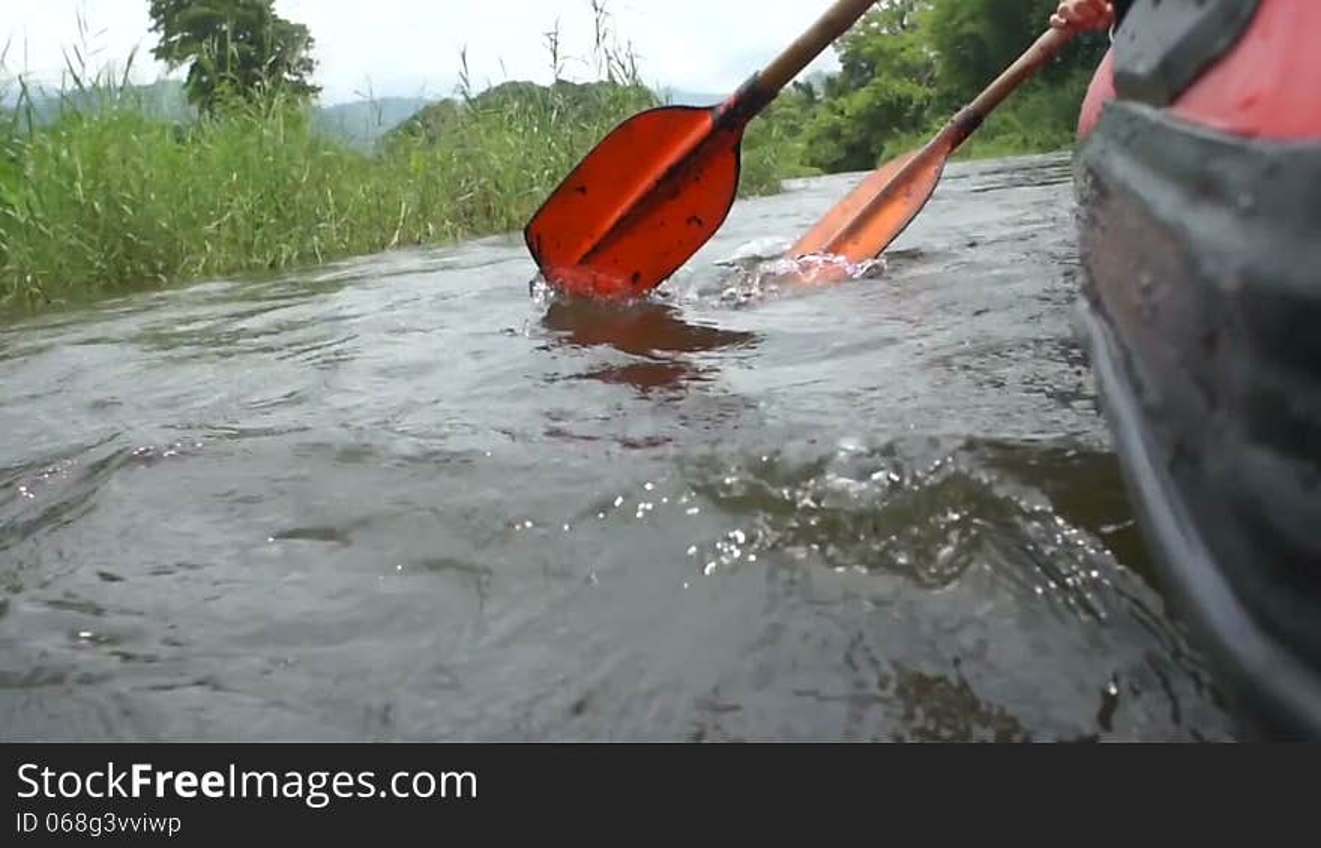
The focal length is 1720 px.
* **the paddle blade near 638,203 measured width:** 0.21 m.
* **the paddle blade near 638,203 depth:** 2.50 m.
